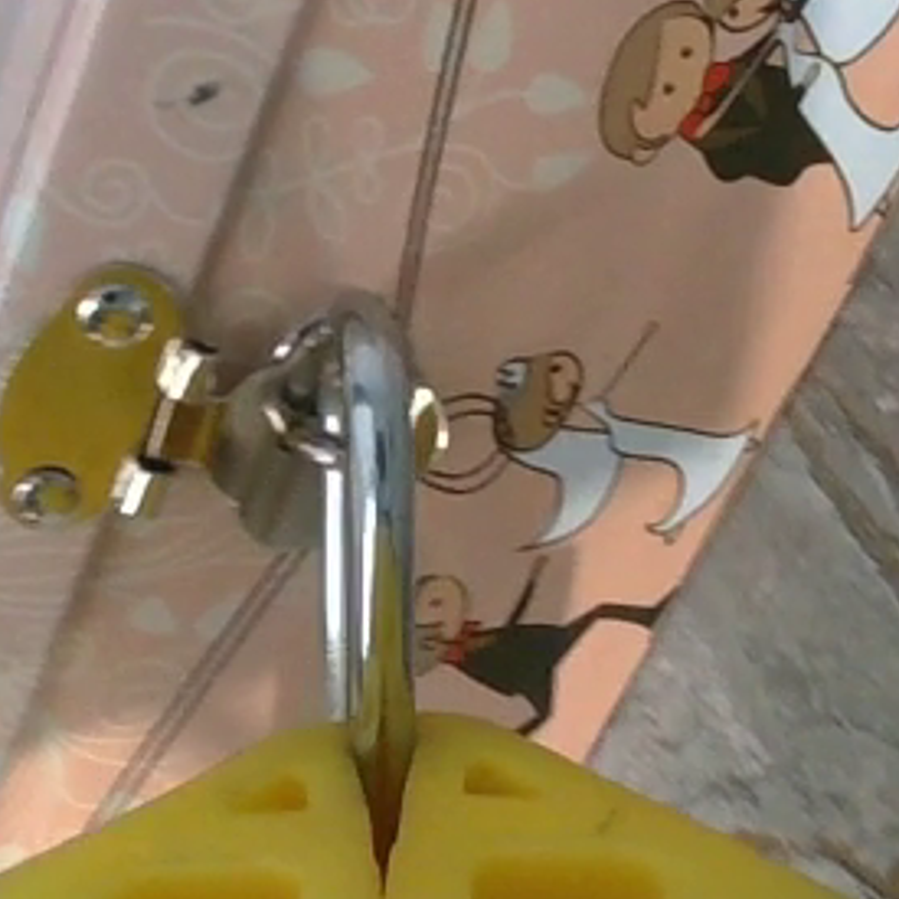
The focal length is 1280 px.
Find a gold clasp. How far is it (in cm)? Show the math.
Pixel: (93, 397)
Edge pixels: (3, 388), (315, 416)
Size in the image = sqrt((315 - 3)^2 + (416 - 388)^2) = 313 px
Real size ≈ 2.3 cm
Depth = focal length * real size / size in the image = 1280 * 2.3 / 313 = 9.4 cm
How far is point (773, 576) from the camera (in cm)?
13.3
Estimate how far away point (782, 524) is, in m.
0.133
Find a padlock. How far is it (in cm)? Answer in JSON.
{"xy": [357, 475], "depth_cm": 8.5}
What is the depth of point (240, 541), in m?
0.106
